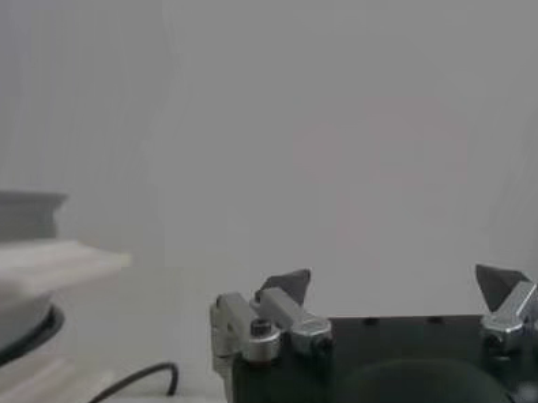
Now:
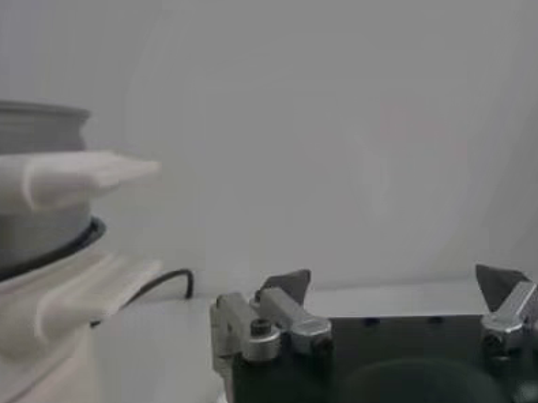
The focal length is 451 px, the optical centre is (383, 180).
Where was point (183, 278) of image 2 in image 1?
[167, 373]
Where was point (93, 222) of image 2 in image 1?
[50, 317]
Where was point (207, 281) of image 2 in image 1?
[193, 377]
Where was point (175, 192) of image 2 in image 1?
[174, 276]
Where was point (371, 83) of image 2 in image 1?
[386, 172]
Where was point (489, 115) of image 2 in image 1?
[511, 209]
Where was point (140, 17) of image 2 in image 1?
[162, 98]
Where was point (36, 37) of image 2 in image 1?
[60, 114]
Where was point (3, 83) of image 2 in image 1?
[21, 157]
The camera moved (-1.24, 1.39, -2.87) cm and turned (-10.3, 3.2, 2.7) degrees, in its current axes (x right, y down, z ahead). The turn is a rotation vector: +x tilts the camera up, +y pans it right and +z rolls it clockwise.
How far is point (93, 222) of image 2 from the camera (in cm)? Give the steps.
Match in image 1: (50, 317)
Lens distortion: small
Corrected for the turn = (50, 317) rotated by (10.3, -3.2, -2.7) degrees = (29, 252)
Disparity in x = 29 - 93 = -64 px
Pixels from centre = 29 - 383 = -354 px
Depth = (focal length × move right - pixels from centre × move ahead) / disparity = (451 × (-1.24) - (-354) × (-2.87)) / (-64) = (-559.24 - 1015.98) / (-64) = -1575.22 / (-64) = 24.6 cm
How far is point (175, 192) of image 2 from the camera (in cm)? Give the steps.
Match in image 1: (174, 276)
Lens distortion: small
Corrected for the turn = (174, 276) rotated by (10.3, -3.2, -2.7) degrees = (151, 205)
Disparity in x = 151 - 175 = -24 px
Pixels from centre = 151 - 383 = -232 px
Depth = (focal length × move right - pixels from centre × move ahead) / disparity = (451 × (-1.24) - (-232) × (-2.87)) / (-24) = (-559.24 - 665.84) / (-24) = -1225.08 / (-24) = 51.0 cm
